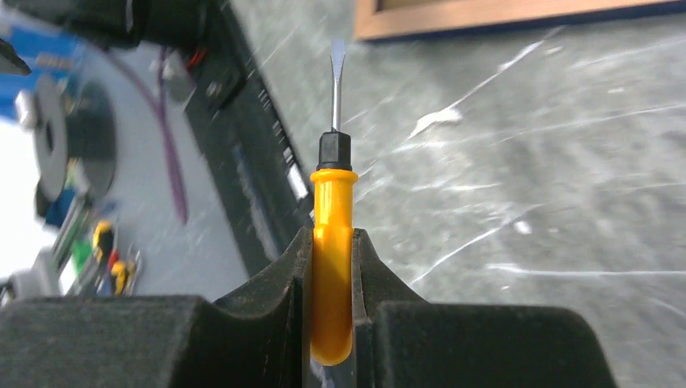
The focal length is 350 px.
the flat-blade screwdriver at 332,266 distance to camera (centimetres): 12.3
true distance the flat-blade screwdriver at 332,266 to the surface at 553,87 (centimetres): 15.3
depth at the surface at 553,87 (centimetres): 18.4
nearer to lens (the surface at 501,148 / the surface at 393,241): surface at 501,148
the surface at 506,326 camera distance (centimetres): 3.2
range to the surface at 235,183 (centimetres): 36.1
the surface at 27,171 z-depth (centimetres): 224.6
